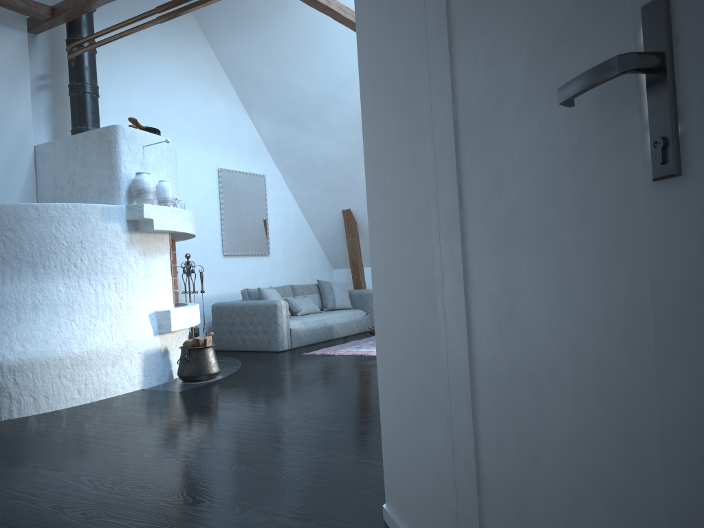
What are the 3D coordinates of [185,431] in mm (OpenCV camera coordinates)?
(-998, 1006, 3664)

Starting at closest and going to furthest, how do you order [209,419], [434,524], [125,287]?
1. [434,524]
2. [209,419]
3. [125,287]

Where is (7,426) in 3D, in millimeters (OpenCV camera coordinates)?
(-2319, 1094, 4100)

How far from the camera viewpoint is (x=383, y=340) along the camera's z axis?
6.88 feet

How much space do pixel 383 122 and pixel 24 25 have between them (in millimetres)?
5451

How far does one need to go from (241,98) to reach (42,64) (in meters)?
2.98

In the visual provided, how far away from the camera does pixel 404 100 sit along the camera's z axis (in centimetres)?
173

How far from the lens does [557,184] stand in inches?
38.5

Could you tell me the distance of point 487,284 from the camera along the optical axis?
1258mm

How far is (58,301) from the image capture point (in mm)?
4783

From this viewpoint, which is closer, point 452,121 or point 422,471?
point 452,121

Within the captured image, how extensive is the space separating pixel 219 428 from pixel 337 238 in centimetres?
651

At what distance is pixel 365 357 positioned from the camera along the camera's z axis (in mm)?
6331

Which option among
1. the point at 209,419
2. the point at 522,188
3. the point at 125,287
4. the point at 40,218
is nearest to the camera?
the point at 522,188

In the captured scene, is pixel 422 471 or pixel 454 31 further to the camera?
pixel 422 471

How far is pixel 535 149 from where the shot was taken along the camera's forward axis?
3.41 feet

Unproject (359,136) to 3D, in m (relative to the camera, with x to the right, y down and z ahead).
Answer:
(0.10, -1.77, 8.44)

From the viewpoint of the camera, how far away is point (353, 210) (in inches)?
371

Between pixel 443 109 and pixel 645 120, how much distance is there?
27.7 inches

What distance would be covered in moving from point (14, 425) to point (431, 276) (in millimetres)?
3706

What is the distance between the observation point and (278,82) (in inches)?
328

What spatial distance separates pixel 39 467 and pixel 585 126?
10.4ft

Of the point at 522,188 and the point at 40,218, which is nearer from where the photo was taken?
the point at 522,188
